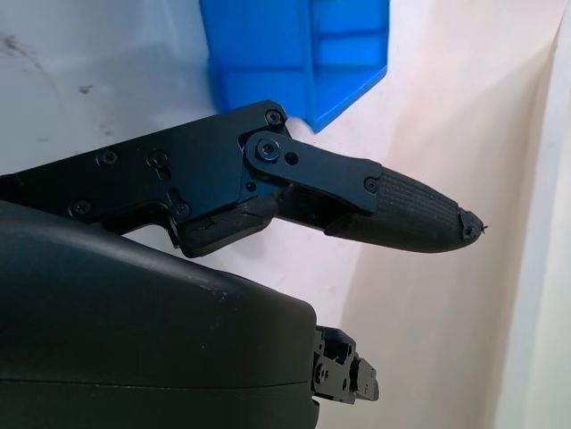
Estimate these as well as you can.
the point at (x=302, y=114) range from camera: 20.9 centimeters
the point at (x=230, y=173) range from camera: 8.0 centimeters
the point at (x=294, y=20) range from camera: 18.3 centimeters
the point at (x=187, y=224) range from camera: 7.7 centimeters
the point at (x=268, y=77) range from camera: 20.6 centimeters
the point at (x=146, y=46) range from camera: 17.2 centimeters
